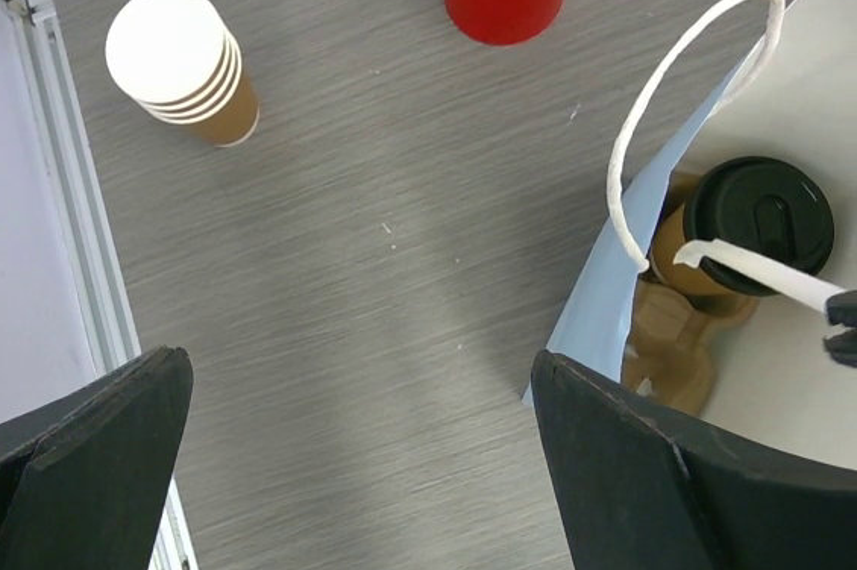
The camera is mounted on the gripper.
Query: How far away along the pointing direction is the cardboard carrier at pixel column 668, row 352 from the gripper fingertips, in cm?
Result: 16.4 cm
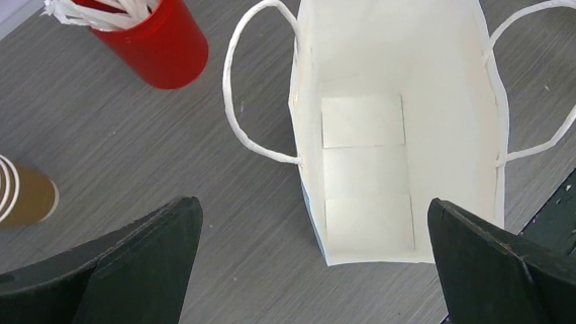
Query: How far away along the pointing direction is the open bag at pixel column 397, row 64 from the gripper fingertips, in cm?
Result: 27.6 cm
